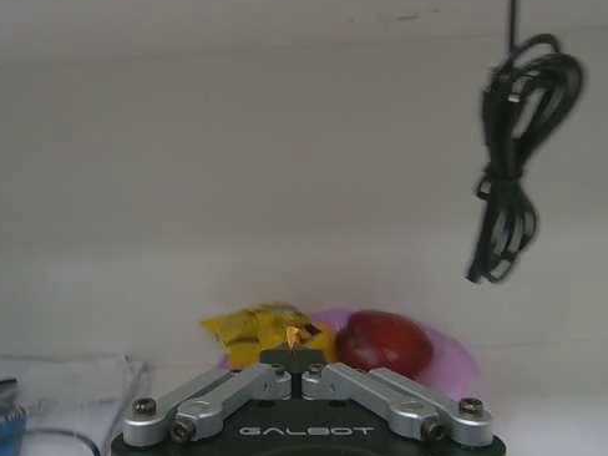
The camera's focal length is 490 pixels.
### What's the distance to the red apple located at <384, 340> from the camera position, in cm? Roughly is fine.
Approximately 42 centimetres

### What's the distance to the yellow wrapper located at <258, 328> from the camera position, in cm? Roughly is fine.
Approximately 43 centimetres

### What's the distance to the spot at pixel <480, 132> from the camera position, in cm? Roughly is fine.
Approximately 50 centimetres

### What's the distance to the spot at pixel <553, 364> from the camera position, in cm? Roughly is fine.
Approximately 51 centimetres

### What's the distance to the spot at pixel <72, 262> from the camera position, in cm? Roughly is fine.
Approximately 50 centimetres

